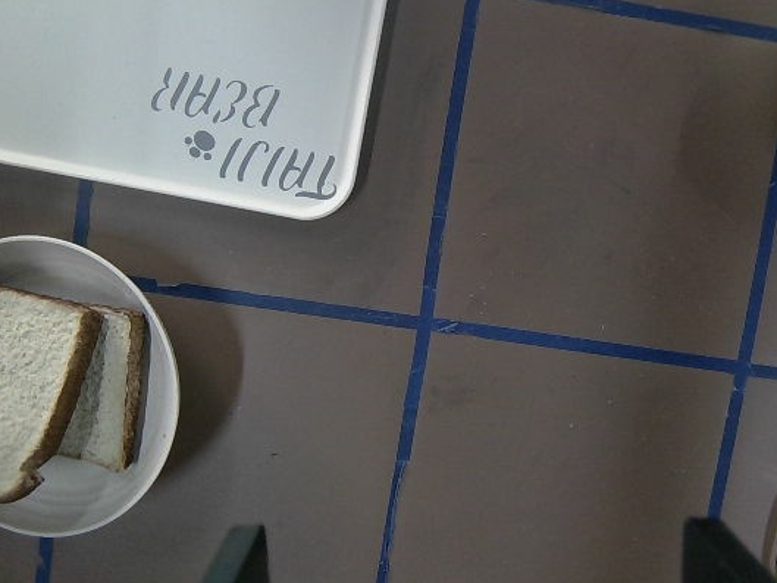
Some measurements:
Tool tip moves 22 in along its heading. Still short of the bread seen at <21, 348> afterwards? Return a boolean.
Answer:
False
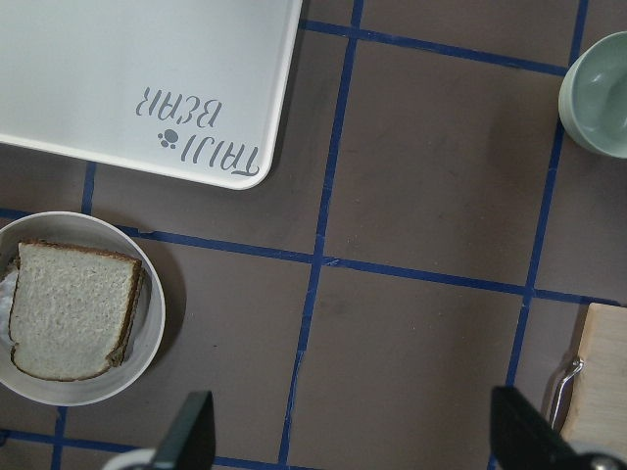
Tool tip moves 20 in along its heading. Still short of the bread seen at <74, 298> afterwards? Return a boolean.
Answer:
False
